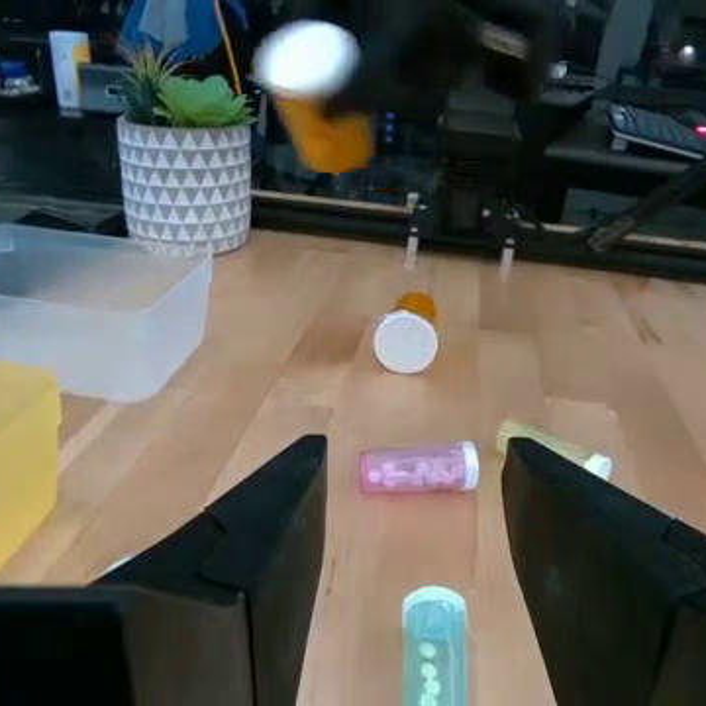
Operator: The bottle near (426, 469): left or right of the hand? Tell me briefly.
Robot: Going by the photo, right.
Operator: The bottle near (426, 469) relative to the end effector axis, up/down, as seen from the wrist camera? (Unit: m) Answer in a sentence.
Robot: Jog 0.117 metres down.
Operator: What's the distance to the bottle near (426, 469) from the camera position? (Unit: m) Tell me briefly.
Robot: 0.340 metres.
